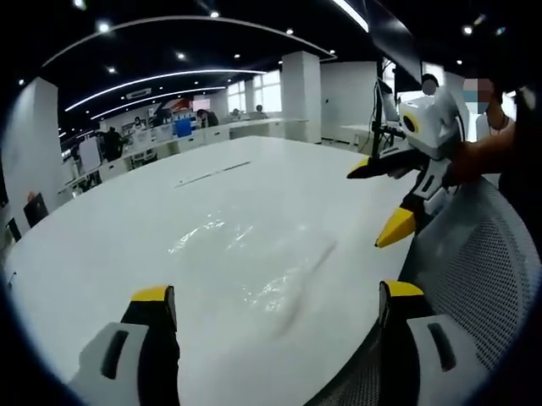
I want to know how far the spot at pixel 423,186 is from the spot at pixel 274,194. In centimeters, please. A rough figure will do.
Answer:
About 33cm
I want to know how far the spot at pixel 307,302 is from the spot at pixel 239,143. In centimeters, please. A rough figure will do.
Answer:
About 112cm
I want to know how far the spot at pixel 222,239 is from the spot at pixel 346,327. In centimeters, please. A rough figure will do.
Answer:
About 23cm
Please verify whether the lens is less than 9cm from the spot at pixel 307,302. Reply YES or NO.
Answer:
NO
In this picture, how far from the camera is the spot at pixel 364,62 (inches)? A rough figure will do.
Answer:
About 125in
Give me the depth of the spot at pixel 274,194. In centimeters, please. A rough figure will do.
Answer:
About 43cm
